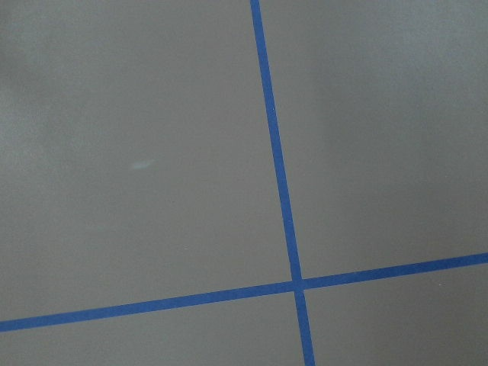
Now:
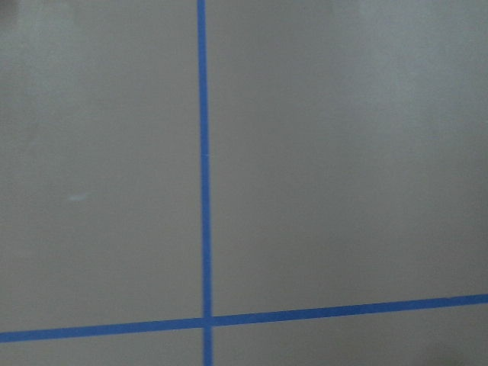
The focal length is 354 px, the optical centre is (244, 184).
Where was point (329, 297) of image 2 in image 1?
[426, 251]
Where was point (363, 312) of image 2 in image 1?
[464, 264]
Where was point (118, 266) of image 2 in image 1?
[197, 234]
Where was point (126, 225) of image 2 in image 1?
[200, 190]
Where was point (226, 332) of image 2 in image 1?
[318, 295]
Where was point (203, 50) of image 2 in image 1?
out of view
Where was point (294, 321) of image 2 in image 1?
[390, 278]
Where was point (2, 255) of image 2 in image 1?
[76, 231]
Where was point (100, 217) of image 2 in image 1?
[172, 185]
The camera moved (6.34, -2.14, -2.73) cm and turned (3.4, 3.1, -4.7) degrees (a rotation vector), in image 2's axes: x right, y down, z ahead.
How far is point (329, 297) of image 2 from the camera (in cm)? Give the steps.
Same point in image 1: (426, 251)
Lens distortion: small
With the camera's turn undone = (426, 251) rotated by (-3.4, -3.1, 4.7) degrees = (398, 285)
Shift in x = 398 - 329 = 69 px
Pixels from centre = 398 - 244 = 154 px
Depth = (focal length × move right - pixels from centre × move ahead) / shift = (354 × 6.34 - 154 × (-2.73)) / 69 = (2244.36 - (-420.42)) / 69 = 2664.78 / 69 = 38.6 cm
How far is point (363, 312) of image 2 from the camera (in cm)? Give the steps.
Same point in image 1: (464, 264)
Lens distortion: small
With the camera's turn undone = (464, 264) rotated by (-3.4, -3.1, 4.7) degrees = (434, 300)
Shift in x = 434 - 363 = 71 px
Pixels from centre = 434 - 244 = 190 px
Depth = (focal length × move right - pixels from centre × move ahead) / shift = (354 × 6.34 - 190 × (-2.73)) / 71 = (2244.36 - (-518.7)) / 71 = 2763.06 / 71 = 38.9 cm
